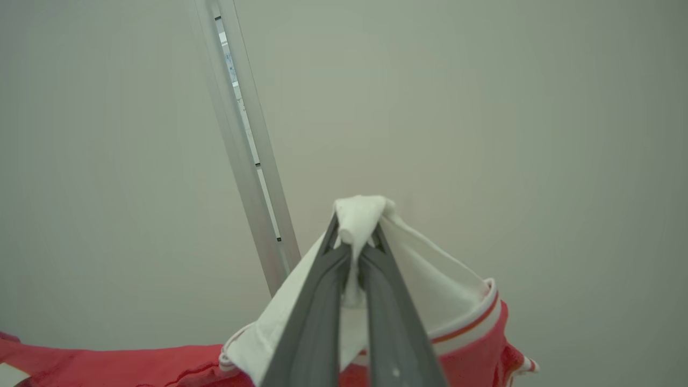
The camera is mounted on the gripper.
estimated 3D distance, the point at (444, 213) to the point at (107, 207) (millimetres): 657
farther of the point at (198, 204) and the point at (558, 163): point at (198, 204)
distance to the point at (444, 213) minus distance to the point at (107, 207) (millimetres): -102
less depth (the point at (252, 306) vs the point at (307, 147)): point at (307, 147)
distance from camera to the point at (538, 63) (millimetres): 373
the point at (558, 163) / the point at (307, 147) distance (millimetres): 392
